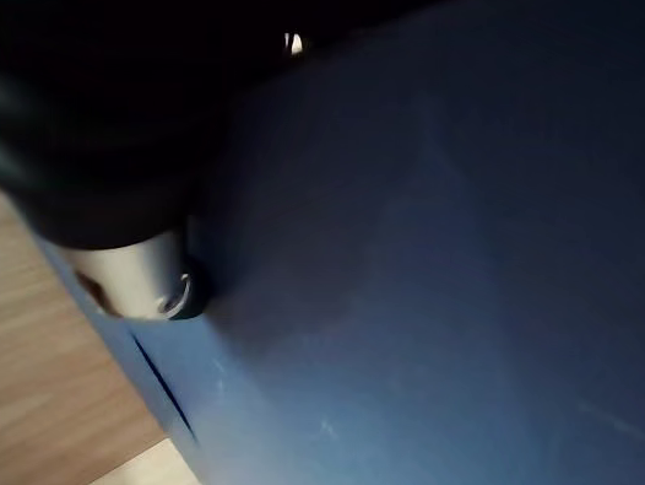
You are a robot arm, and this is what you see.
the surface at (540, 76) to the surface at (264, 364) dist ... 0.09 m
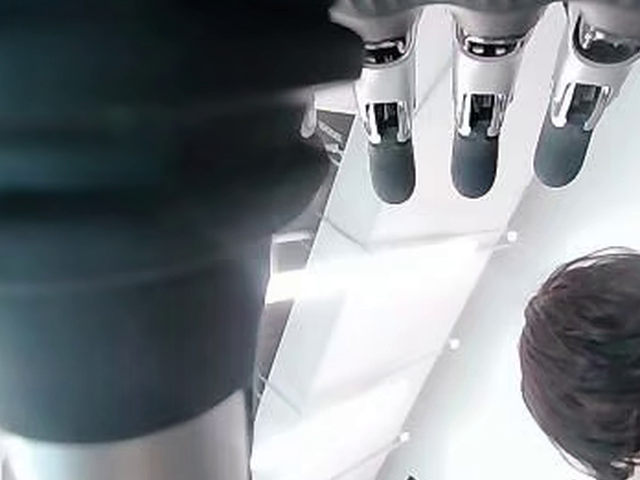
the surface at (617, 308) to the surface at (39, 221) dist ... 0.57 m
